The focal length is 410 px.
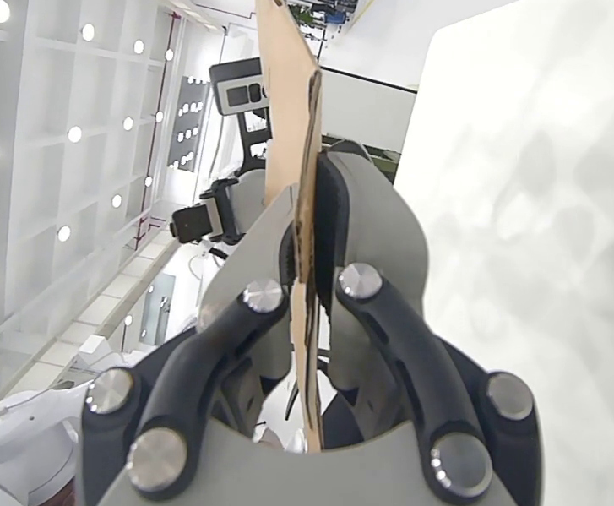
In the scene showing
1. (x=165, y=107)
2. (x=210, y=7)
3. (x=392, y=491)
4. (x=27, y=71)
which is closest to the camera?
(x=392, y=491)

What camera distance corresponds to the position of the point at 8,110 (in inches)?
174.19

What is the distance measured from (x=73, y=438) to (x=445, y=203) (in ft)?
1.98

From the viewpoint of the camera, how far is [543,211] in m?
0.32

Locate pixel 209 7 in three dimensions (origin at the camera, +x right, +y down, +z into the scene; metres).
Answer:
(-1.641, -4.021, 6.009)

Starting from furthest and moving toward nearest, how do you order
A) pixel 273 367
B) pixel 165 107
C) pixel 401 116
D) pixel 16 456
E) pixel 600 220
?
pixel 165 107 > pixel 401 116 > pixel 16 456 > pixel 600 220 > pixel 273 367

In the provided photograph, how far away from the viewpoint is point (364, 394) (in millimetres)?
92

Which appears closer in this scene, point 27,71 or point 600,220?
point 600,220

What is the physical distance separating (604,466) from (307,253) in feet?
0.83

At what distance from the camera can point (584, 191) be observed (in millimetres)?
272

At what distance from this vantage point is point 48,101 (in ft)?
15.84

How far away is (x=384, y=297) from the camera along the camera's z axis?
0.08 m

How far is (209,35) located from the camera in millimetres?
6365

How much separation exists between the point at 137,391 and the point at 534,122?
37.7 centimetres

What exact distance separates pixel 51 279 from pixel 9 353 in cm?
104.9

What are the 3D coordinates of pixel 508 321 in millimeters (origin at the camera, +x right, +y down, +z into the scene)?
(176, 60, 352)

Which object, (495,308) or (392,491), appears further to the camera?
(495,308)

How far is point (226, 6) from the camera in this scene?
5.84 meters

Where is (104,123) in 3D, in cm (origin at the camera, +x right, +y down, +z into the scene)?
(-311.0, -196.1, 593.6)

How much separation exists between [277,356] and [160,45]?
7.82m

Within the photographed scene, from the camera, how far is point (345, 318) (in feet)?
0.28

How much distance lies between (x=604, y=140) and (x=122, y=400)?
0.32 meters
